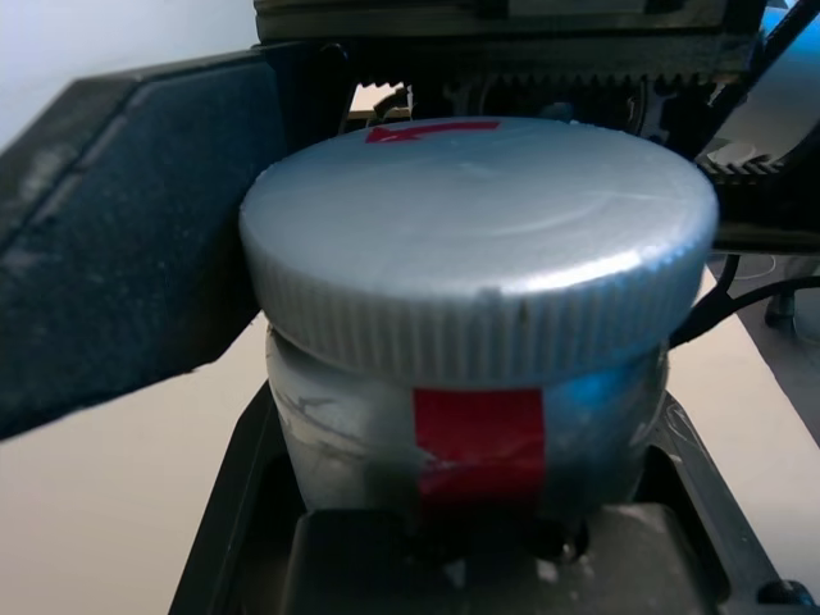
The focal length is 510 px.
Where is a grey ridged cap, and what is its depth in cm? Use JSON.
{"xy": [477, 253], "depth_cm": 5.6}
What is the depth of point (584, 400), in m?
0.061
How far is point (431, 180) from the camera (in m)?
0.071
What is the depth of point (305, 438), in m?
0.071
